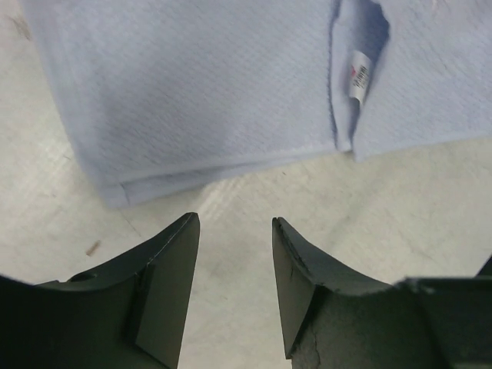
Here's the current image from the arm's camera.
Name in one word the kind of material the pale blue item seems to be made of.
Fabric
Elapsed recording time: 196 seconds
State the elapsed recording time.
196 seconds
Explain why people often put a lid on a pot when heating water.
A lid traps heat and steam, so the water boils sooner.
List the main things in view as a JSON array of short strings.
["folded pale blue cloth", "small white tag", "black gripper fingers", "pale surface"]
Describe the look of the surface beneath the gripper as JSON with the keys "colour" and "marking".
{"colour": "pale beige", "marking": "faint mottling with a small brown mark"}
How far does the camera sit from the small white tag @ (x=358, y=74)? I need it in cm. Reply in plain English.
Seen from the camera, the small white tag @ (x=358, y=74) lies at a depth of 22.0 cm.
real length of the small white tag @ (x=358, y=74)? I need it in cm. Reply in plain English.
Physically, the small white tag @ (x=358, y=74) is about 3.4 cm in length.
